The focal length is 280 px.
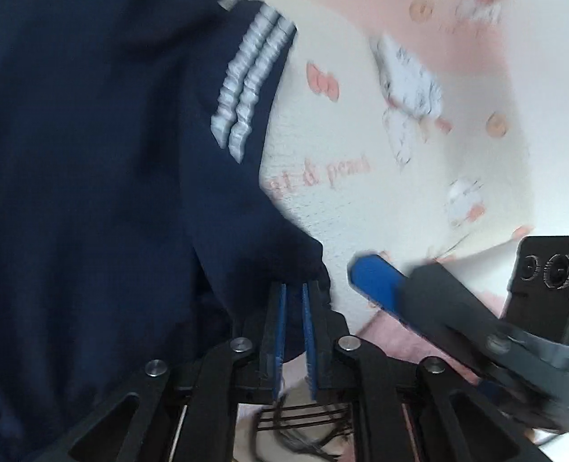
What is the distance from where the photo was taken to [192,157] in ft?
0.35

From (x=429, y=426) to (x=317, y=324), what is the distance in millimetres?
48

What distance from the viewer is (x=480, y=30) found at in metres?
0.40

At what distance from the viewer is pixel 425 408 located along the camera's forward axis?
52mm

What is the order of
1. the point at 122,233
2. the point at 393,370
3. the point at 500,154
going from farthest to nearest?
the point at 500,154 → the point at 122,233 → the point at 393,370

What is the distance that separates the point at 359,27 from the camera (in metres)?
0.22

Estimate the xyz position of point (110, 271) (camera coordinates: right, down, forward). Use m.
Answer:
(-0.065, 0.016, 0.088)

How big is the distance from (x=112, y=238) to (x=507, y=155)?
26.62 inches

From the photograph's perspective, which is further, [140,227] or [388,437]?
[140,227]

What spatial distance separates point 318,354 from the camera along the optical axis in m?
0.07

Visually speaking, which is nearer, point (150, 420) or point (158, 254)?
point (150, 420)

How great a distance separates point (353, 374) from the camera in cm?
6.7

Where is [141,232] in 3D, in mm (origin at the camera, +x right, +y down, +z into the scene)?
(-55, 1, 96)

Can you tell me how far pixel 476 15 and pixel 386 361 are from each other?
0.77 metres

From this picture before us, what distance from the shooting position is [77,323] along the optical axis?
7.9 cm

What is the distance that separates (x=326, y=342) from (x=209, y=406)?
4.0cm

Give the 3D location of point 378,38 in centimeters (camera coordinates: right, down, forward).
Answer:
(10.5, -21.7, 24.5)

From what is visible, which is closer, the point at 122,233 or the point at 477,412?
the point at 477,412

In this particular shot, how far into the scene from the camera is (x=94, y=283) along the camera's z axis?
85 millimetres

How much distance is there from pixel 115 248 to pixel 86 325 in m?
0.03

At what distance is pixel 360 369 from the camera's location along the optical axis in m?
0.06

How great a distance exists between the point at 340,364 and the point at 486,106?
2.052 ft

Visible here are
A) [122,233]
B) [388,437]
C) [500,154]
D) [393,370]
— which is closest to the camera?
[388,437]
